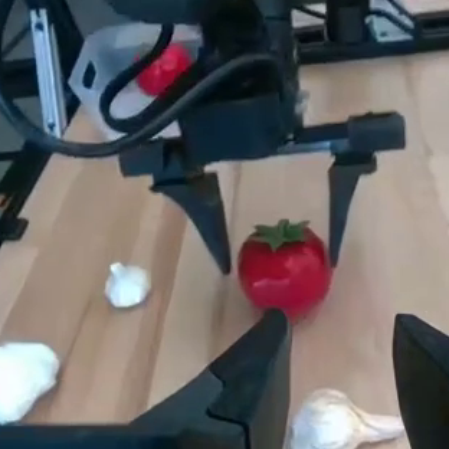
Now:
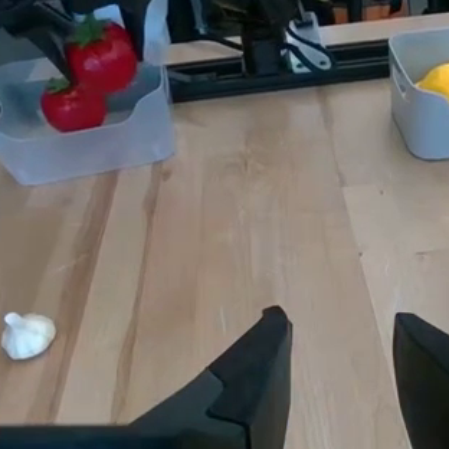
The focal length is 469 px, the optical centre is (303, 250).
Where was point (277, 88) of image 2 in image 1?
[359, 57]
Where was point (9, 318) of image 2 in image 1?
[114, 267]
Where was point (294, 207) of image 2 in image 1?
[380, 176]
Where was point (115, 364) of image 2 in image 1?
[209, 317]
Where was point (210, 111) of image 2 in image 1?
hidden
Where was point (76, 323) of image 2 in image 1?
[171, 277]
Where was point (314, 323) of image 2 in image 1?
[402, 289]
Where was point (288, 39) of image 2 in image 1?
[373, 6]
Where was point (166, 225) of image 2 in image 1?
[252, 188]
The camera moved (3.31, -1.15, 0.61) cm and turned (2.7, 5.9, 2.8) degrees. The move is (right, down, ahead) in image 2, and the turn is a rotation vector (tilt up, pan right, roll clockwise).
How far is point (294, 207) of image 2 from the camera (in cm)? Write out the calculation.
Match in image 1: (380, 176)
Lens distortion: small
With the camera's turn undone = (380, 176) rotated by (-2.7, -5.9, -2.8) degrees = (328, 197)
Shift in x = 328 - 294 = 34 px
Pixels from centre = 328 - 303 = 25 px
Depth = (focal length * move right - pixels from centre * move ahead) / shift = (469 * 3.31 - 25 * 0.61) / 34 = (1552.39 - 15.25) / 34 = 1537.14 / 34 = 45.2 cm
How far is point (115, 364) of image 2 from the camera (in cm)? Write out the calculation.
Match in image 1: (209, 317)
Lens distortion: small
With the camera's turn undone = (209, 317) rotated by (-2.7, -5.9, -2.8) degrees = (161, 348)
Shift in x = 161 - 115 = 46 px
Pixels from centre = 161 - 303 = -142 px
Depth = (focal length * move right - pixels from centre * move ahead) / shift = (469 * 3.31 - (-142) * 0.61) / 46 = (1552.39 - (-86.62)) / 46 = 1639.01 / 46 = 35.6 cm
